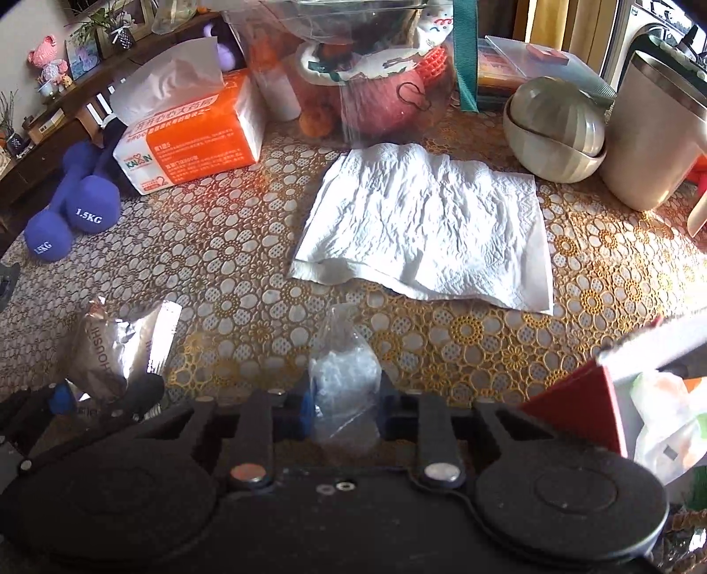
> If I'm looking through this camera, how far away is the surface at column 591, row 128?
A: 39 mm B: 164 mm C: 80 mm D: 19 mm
B: 164 mm
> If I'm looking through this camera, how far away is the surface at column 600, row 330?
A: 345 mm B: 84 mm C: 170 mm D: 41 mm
C: 170 mm
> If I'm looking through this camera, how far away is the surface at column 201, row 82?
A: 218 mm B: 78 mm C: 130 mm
A: 218 mm
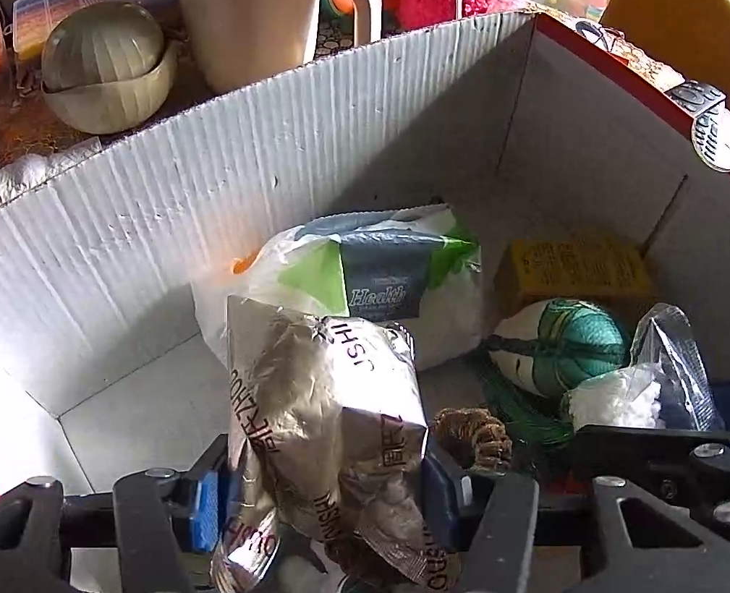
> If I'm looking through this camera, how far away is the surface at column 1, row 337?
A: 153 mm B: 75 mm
A: 153 mm
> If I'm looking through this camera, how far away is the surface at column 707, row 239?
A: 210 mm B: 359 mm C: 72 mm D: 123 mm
A: 210 mm
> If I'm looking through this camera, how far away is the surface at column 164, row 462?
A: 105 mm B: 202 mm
B: 202 mm
